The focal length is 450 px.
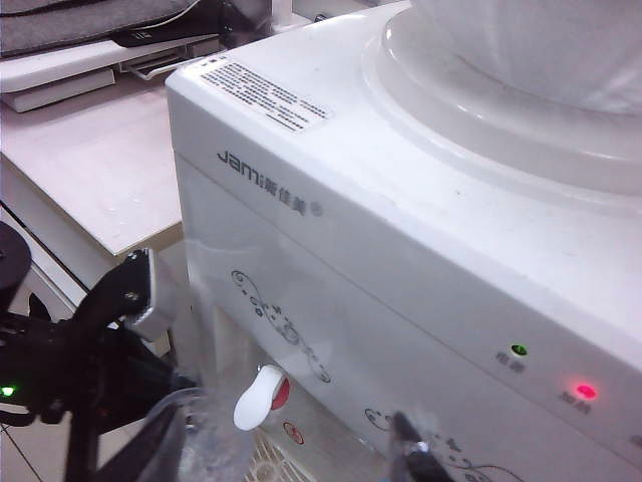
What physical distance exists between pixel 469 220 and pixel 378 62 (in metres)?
0.120

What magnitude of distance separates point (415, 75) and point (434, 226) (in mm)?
89

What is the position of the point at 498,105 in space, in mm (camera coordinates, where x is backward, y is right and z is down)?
(-204, 76, -59)

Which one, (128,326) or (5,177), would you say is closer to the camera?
(128,326)

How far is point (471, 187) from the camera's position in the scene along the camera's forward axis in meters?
0.189

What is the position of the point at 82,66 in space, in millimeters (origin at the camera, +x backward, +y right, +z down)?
(-553, -295, -209)

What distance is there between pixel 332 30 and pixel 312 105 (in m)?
0.096

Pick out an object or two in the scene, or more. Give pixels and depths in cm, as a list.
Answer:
- white vertical switch [258,397]: 28.3 cm

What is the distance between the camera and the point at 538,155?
7.52 inches

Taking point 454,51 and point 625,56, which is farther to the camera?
point 454,51

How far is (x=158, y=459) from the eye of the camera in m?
0.091

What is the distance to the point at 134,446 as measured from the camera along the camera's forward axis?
8.1cm

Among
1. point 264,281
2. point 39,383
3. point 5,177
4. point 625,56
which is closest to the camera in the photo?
point 625,56

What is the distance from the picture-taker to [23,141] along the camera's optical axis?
20.30 inches

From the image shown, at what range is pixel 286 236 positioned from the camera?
8.75 inches

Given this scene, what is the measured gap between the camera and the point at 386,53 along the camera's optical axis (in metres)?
0.242

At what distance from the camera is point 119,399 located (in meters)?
0.317

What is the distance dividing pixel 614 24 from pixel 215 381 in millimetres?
365
